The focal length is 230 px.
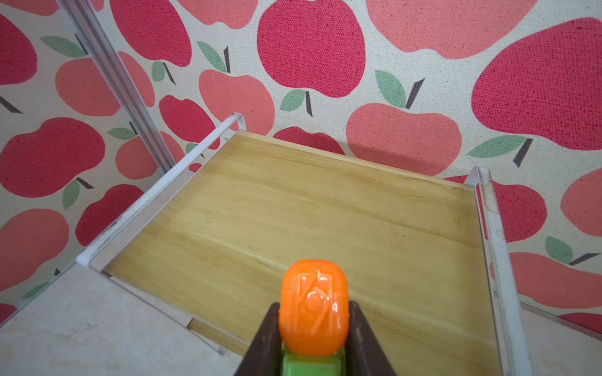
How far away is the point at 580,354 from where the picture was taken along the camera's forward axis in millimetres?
401

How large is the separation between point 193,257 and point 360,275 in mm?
138

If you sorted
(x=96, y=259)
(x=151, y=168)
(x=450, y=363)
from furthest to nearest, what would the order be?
(x=151, y=168), (x=96, y=259), (x=450, y=363)

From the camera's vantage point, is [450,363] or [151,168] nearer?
[450,363]

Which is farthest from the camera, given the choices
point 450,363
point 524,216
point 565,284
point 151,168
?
point 151,168

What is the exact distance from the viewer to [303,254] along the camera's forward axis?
19.2 centimetres

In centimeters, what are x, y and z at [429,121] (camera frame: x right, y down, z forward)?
(20.1, -9.7, 34.5)

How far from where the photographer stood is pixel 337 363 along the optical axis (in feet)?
0.247

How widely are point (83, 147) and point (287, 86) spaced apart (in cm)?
52.9

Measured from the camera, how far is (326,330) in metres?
0.074

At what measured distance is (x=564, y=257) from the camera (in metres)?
0.379

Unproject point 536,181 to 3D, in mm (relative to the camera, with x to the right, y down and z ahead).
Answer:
(358, -9, 327)

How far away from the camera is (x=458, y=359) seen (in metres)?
0.142

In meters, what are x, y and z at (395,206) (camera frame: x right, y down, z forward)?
(0.093, 0.016, 0.221)

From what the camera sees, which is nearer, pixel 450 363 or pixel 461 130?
pixel 450 363

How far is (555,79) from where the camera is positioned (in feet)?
0.826

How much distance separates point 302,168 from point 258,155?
5.8 cm

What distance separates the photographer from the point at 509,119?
0.971 feet

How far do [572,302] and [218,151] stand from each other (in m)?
0.696

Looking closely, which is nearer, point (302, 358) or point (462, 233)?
point (302, 358)

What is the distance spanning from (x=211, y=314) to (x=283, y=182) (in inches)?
5.06

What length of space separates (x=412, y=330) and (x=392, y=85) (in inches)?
12.07

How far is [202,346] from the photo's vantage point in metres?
0.450
